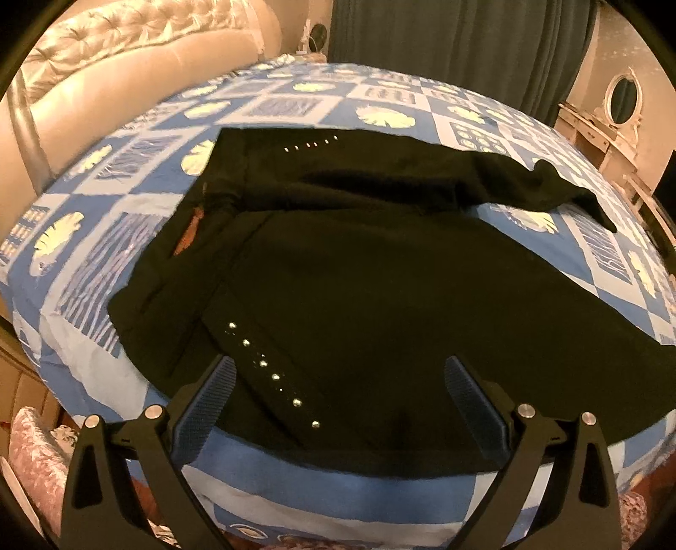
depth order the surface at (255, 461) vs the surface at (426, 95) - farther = The surface at (426, 95)
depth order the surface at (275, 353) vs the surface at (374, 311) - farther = The surface at (374, 311)
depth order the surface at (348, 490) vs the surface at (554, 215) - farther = The surface at (554, 215)
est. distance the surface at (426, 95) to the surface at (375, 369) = 0.917 meters
